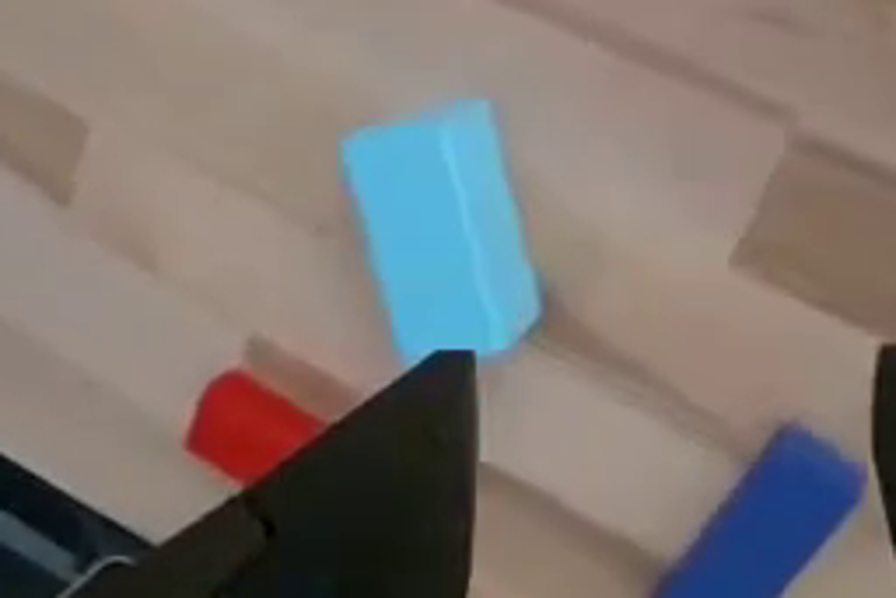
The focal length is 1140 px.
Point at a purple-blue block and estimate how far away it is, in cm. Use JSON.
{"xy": [796, 494], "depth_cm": 29.6}
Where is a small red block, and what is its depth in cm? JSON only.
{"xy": [253, 424], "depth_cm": 33.7}
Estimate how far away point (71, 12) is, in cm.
33.3
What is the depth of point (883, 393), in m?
0.103
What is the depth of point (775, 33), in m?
0.271
